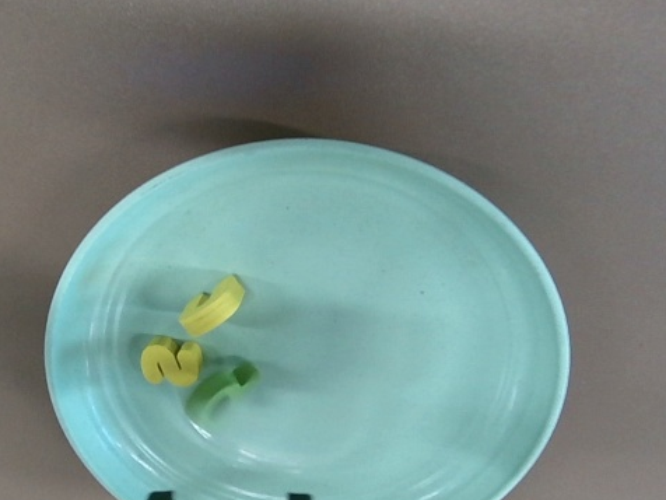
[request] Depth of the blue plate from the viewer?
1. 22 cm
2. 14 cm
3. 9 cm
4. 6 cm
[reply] 1. 22 cm
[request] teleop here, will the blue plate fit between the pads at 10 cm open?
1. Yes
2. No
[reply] 2. No
